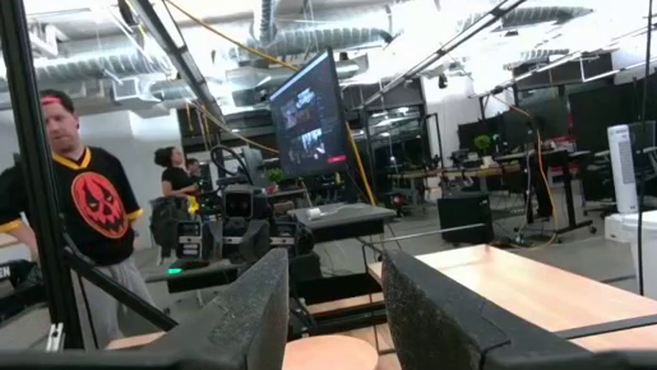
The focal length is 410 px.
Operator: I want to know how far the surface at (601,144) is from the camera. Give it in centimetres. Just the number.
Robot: 387.1
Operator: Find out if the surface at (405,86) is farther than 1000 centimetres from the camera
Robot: nope
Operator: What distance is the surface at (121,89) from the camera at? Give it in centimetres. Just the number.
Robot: 445.7
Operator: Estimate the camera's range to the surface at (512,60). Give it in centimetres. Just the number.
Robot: 482.2
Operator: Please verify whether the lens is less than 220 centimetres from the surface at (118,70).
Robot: nope
